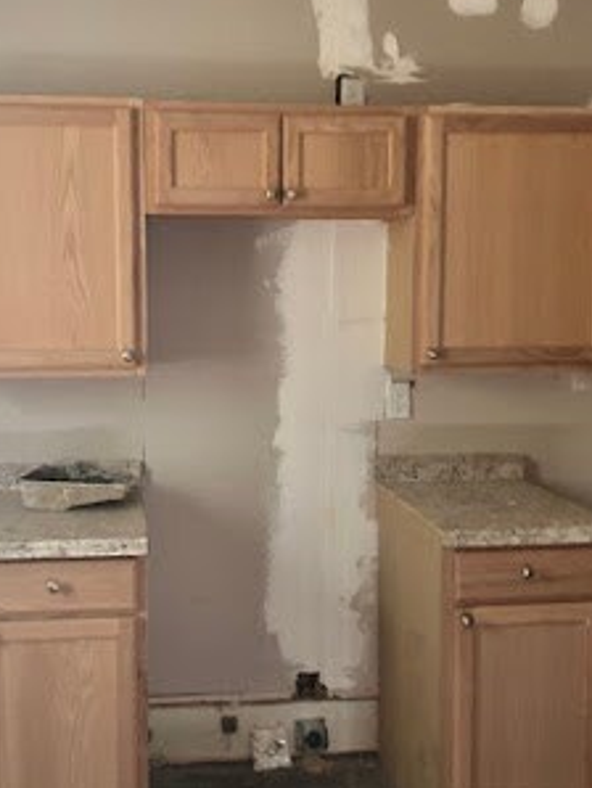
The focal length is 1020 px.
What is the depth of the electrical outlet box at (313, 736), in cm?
318.8
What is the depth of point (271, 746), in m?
3.170
